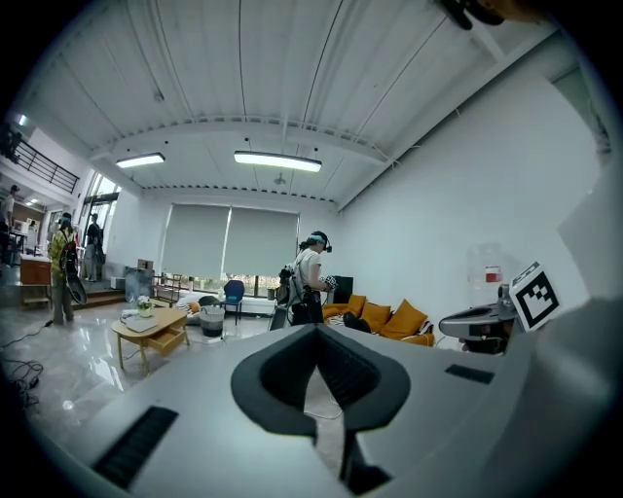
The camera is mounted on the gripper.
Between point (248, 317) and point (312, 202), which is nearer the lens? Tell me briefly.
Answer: Point (248, 317).
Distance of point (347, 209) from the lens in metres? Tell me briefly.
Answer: Maybe 3.35m.
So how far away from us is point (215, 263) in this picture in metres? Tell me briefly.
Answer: The depth is 2.99m.
